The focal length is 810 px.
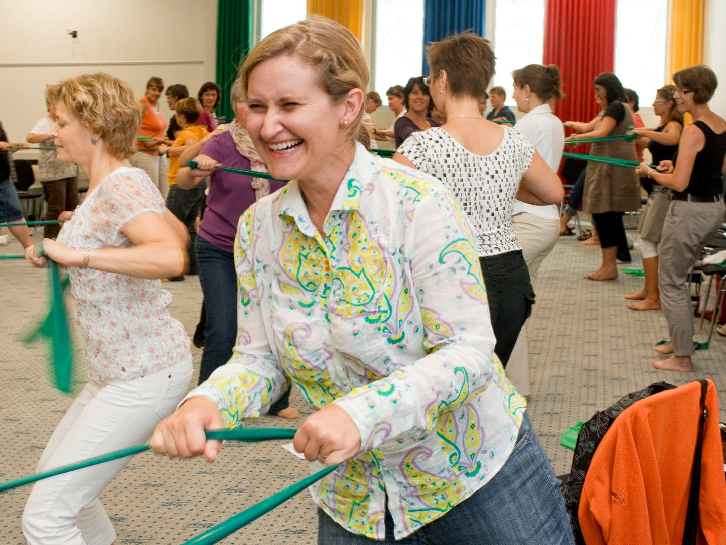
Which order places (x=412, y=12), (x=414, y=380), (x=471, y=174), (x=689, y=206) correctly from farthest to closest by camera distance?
(x=412, y=12) → (x=689, y=206) → (x=471, y=174) → (x=414, y=380)

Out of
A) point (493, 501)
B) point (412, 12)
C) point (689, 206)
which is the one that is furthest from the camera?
point (412, 12)

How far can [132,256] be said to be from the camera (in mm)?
1986

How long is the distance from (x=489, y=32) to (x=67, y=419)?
1080cm

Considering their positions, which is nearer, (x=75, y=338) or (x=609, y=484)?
(x=609, y=484)

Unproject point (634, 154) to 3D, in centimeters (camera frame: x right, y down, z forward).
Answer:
(242, -105, 731)

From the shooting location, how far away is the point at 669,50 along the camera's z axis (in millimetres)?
11481

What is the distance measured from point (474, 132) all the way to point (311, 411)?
1.70 m

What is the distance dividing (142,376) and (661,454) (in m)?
1.37

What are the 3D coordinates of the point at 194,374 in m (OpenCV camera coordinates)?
(-0.97, 0.58, 4.65)

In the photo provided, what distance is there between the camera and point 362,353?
3.98 ft

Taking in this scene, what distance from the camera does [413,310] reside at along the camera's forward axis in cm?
123

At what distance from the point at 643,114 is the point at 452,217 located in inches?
445

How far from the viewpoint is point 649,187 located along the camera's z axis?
8.54 meters

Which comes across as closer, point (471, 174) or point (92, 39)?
point (471, 174)

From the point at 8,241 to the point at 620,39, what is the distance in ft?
28.5

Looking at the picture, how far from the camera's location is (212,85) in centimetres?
757

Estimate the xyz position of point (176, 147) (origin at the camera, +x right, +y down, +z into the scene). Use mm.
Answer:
(-1385, -929, 5993)

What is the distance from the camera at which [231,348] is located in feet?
11.9

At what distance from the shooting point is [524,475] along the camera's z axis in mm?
1359

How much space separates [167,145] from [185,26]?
5331 millimetres

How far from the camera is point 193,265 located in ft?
25.6

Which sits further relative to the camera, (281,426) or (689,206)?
(689,206)
